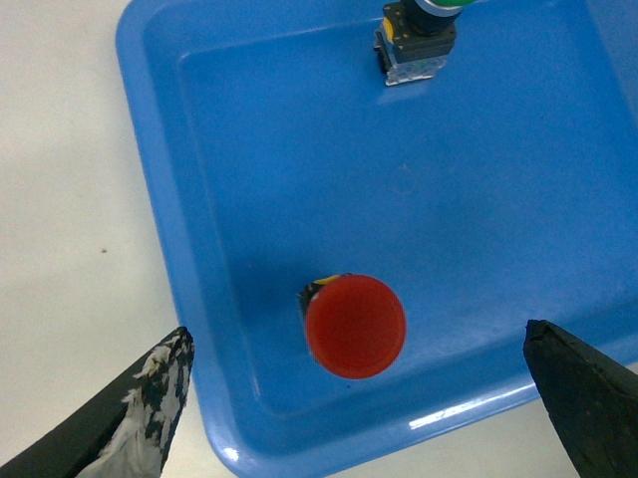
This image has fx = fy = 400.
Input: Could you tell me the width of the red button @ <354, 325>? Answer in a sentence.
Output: The real-world width of the red button @ <354, 325> is close to 0.038 metres.
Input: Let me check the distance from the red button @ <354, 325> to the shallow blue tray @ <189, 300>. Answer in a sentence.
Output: The red button @ <354, 325> and the shallow blue tray @ <189, 300> sit about 0.083 metres from each other.
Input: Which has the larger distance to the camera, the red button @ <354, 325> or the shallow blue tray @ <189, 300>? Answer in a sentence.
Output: Comparing the red button @ <354, 325> with the shallow blue tray @ <189, 300>, the object at greater depth is the shallow blue tray.
